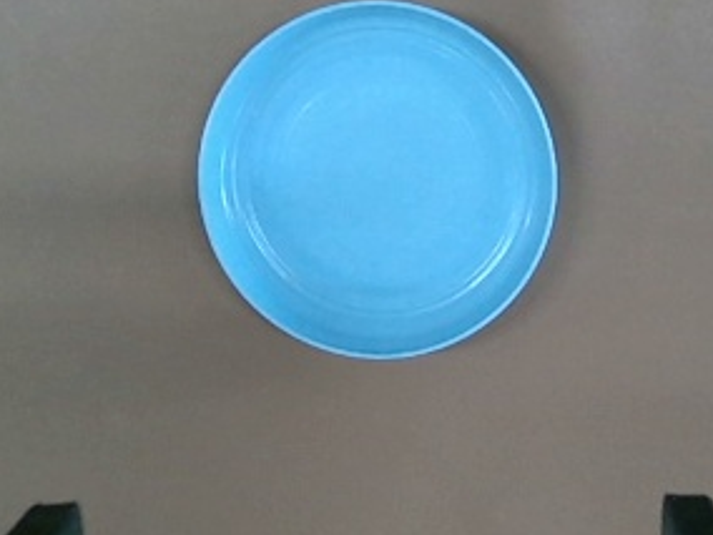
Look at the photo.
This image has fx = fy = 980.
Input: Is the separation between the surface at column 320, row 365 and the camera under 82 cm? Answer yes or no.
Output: yes
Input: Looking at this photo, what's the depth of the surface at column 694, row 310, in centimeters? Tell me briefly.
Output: The camera is 54.5 cm from the surface at column 694, row 310.
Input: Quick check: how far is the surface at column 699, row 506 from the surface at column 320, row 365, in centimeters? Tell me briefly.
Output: I get 42.9 cm.
